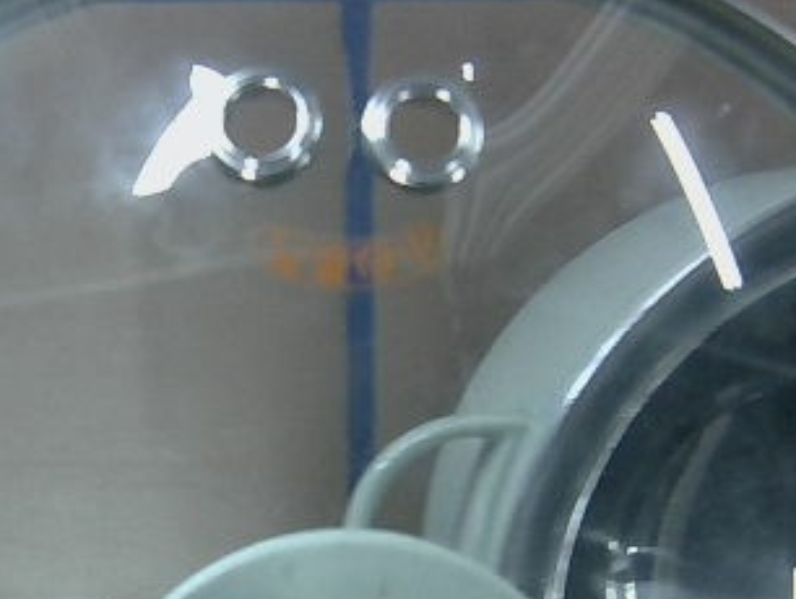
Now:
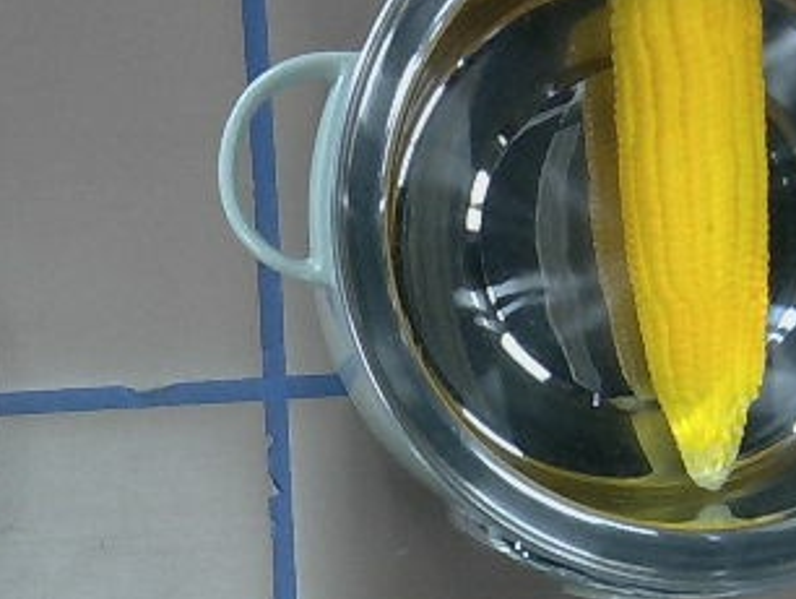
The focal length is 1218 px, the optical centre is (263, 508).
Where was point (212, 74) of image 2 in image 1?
[309, 321]
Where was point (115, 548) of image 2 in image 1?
out of view
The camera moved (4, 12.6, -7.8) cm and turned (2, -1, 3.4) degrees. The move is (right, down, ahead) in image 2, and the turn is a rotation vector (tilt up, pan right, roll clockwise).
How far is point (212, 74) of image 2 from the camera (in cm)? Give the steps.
Same point in image 1: (309, 321)
Lens distortion: small
Corrected for the turn = (309, 321) rotated by (-2, 1, -3.4) degrees = (320, 361)
Parallax in y = 361 − 74 = 287 px
Pixels from centre = 361 − 508 = -147 px
Depth = (focal length × move down − pixels from centre × move ahead) / parallax = (1218 × 12.6 − (-147) × (-7.8)) / 287 = (15346.8 − 1146.6) / 287 = 14200.2 / 287 = 49.5 cm
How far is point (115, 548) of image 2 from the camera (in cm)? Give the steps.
Same point in image 1: out of view, so can't triangulate
Estimated depth ≈ 52.7 cm
